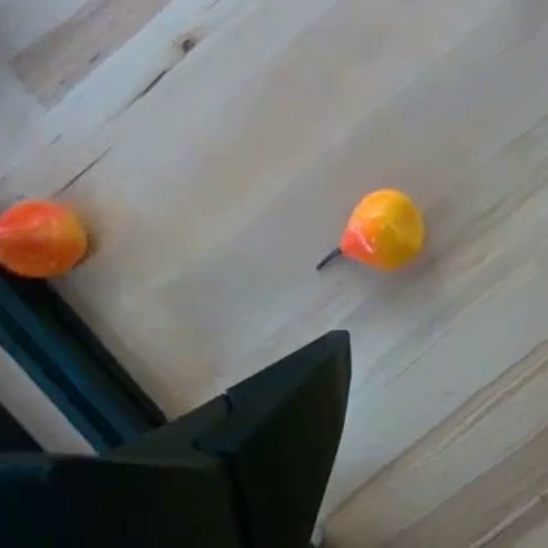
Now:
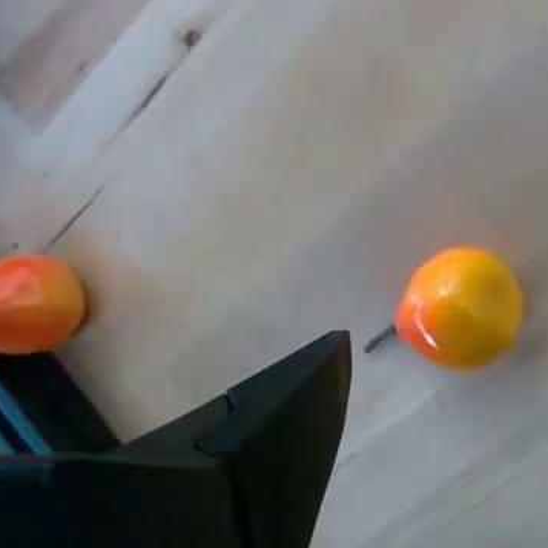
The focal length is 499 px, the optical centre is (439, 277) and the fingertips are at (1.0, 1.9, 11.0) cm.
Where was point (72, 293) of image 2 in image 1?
[78, 233]
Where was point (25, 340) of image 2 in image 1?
[40, 266]
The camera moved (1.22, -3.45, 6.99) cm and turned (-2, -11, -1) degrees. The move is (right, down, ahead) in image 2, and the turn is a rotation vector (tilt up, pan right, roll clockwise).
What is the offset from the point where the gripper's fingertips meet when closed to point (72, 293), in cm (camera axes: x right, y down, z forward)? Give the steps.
Same point in image 1: (78, 233)
Lens distortion: small
With the camera's turn undone = (78, 233) rotated by (2, 11, 1) degrees = (207, 216)
Parallax in x = 207 - 72 = 135 px
Pixels from centre = 207 - 439 = -232 px
Depth = (focal length * move right - pixels from centre * move ahead) / parallax = (499 * 1.22 - (-232) * 6.99) / 135 = (608.78 - (-1621.68)) / 135 = 2230.46 / 135 = 16.5 cm
Right of the camera ~ -12.3 cm
Down from the camera ~ 0.5 cm
Offset = (right, down, depth) - fingertips = (-12.3, 0.5, 16.5) - (1.0, 1.9, 11.0) = (-13.3, -1.4, 5.5) cm
Between the fingers? no
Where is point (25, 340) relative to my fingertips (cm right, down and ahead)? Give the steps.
Same point in image 1: (40, 266)
Lens distortion: small
With the camera's turn undone = (40, 266) rotated by (2, 11, 1) degrees = (178, 245)
Parallax in x = 178 - 25 = 153 px
Pixels from centre = 178 - 439 = -261 px
Depth = (focal length * move right - pixels from centre * move ahead) / parallax = (499 * 1.22 - (-261) * 6.99) / 153 = (608.78 - (-1824.39)) / 153 = 2433.17 / 153 = 15.9 cm
Right of the camera ~ -13.4 cm
Down from the camera ~ 2.0 cm
Offset = (right, down, depth) - fingertips = (-13.4, 2.0, 15.9) - (1.0, 1.9, 11.0) = (-14.4, 0.1, 4.9) cm
Between the fingers? no
